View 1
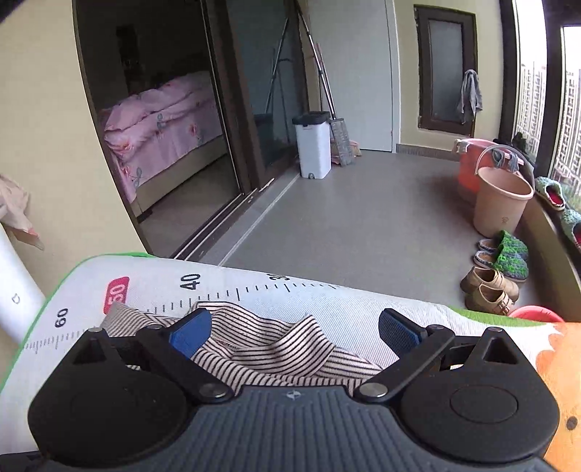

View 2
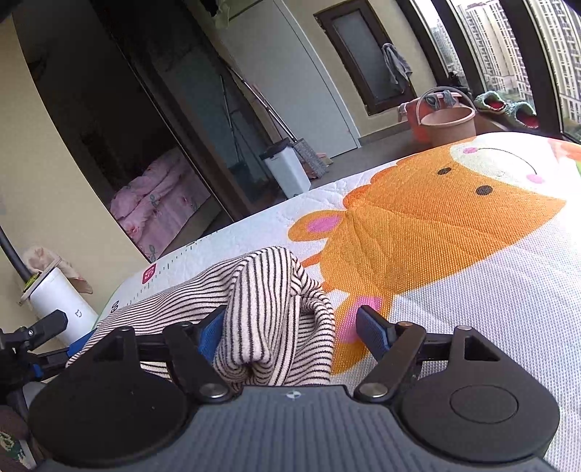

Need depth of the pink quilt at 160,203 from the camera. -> 170.0 centimetres.
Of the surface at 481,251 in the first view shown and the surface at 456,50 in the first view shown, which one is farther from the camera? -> The surface at 456,50 in the first view shown.
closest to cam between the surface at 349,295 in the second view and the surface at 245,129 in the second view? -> The surface at 349,295 in the second view.
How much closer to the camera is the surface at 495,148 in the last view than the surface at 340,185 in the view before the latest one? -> 132.7 centimetres.
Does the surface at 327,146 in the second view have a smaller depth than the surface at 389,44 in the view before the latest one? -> Nope.
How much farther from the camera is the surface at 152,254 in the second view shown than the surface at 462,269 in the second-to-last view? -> 69.6 centimetres.
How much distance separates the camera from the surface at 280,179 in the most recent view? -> 178.2 centimetres.
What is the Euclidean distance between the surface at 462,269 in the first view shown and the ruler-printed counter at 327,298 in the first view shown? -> 91.3 centimetres.
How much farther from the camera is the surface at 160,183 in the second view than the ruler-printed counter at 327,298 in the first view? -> 146.4 centimetres.
